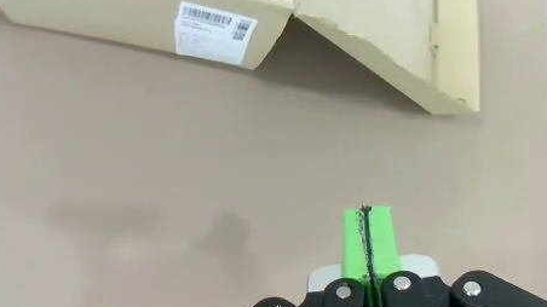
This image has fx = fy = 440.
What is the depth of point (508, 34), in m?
0.469
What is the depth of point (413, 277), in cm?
10.9
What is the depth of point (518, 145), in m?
0.441
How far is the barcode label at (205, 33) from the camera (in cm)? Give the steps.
Physical span ≈ 5.1 cm
Opposite edges: (173, 26), (248, 43)
Span in pixels = √((248 - 173)² + (43 - 26)²) = 77 px
Depth = focal length · physical span / span in pixels = 440 · 5.1 / 77 = 29.1 cm
